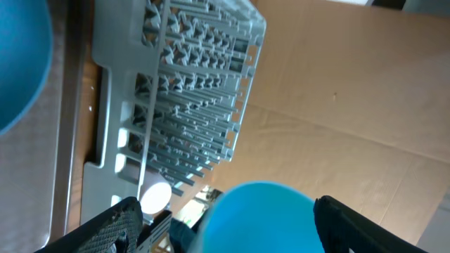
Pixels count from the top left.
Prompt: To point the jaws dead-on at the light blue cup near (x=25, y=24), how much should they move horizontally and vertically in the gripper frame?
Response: left: 0.177 metres / up: 0.065 metres

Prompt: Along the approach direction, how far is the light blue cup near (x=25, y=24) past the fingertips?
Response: about 0.148 metres

